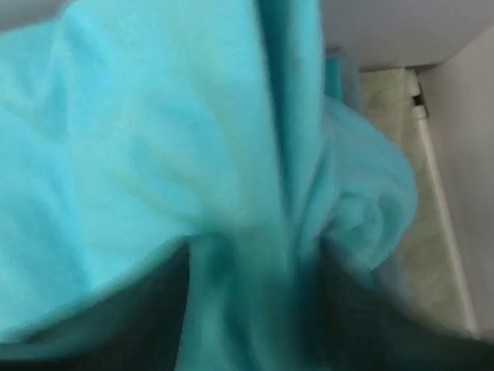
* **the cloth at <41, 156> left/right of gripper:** Left.
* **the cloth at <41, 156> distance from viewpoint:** 7 inches.
